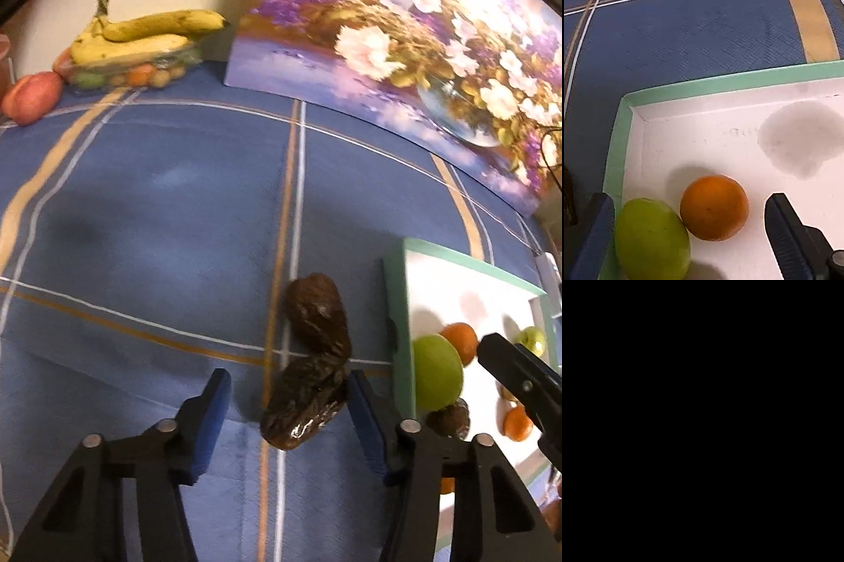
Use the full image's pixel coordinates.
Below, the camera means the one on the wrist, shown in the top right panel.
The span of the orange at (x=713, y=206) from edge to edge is 3.6 centimeters.
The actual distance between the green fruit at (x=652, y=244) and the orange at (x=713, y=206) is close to 3.6 centimeters.
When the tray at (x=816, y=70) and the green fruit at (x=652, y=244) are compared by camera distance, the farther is the tray.
